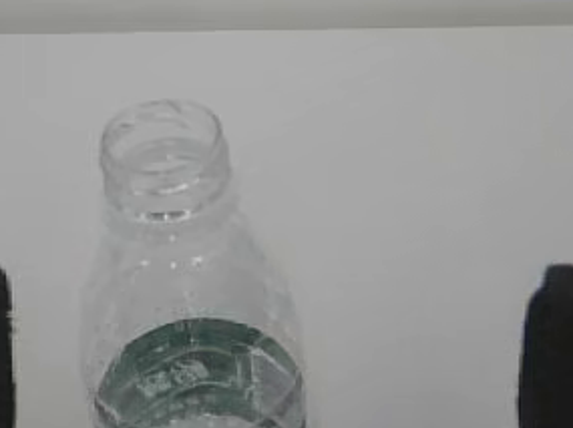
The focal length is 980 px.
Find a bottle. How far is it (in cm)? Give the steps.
Location: (189, 322)
Edges: (84, 367), (300, 349)
Apparent span = √((300 - 84)² + (367 - 349)²) = 217 px
Physical span ≈ 5.7 cm
Depth = focal length · physical span / apparent span = 980 · 5.7 / 217 = 25.7 cm
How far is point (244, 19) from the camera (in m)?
0.598
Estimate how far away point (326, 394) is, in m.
0.365
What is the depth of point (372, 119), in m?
0.493
